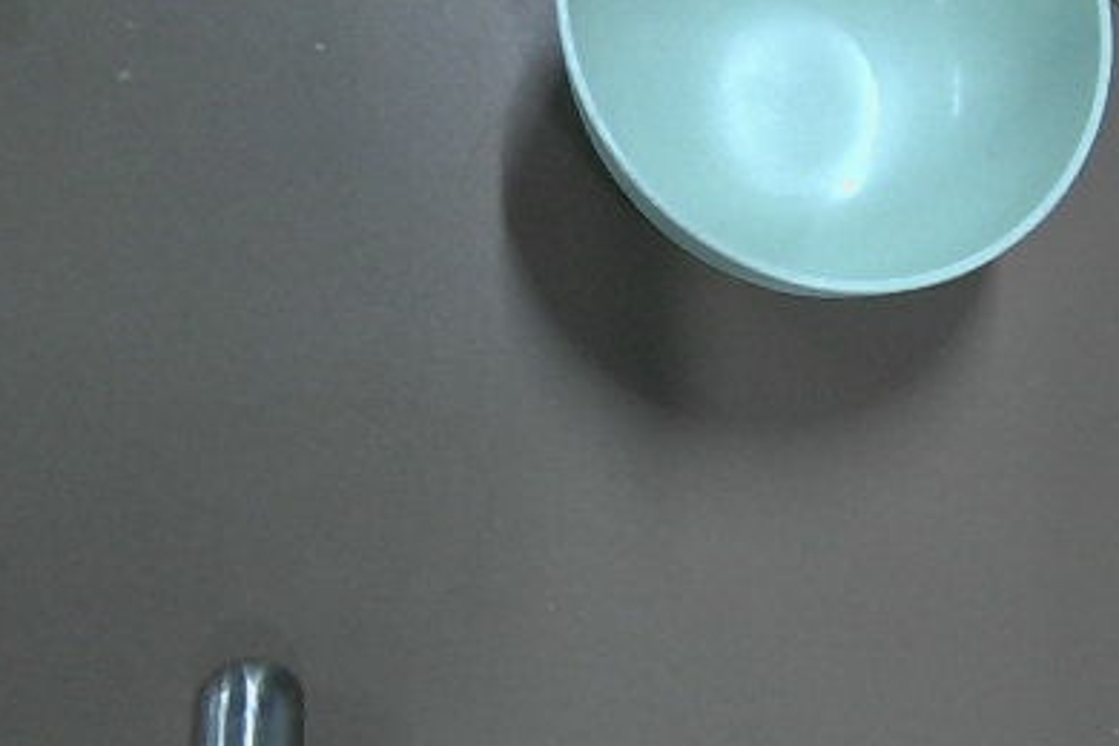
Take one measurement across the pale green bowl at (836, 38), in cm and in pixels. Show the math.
Actual span ≈ 13.0 cm
Edge pixels: (566, 63), (1108, 63)
Apparent span = 1108 - 566 = 542 px
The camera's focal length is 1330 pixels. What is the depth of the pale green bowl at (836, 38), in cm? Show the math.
Depth = focal length * actual span / apparent span = 1330 * 13.0 / 542 = 31.9 cm
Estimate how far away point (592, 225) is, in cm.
34.3
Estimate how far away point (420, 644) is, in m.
0.33
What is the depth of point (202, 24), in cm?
32.6
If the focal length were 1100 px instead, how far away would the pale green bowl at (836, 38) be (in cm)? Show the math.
Depth = focal length * actual span / apparent span = 1100 * 13.0 / 542 = 26.4 cm
